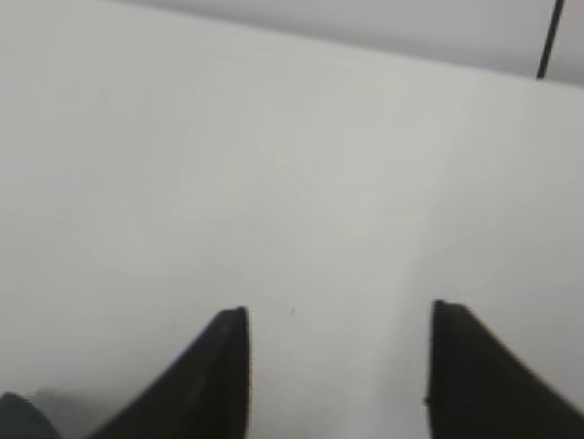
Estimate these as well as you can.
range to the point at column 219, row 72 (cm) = 42
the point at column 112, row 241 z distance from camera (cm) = 36
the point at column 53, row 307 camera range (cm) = 34
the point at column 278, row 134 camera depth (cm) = 38
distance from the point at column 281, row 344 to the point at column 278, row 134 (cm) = 13
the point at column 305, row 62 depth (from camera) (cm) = 41
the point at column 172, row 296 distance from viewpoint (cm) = 33
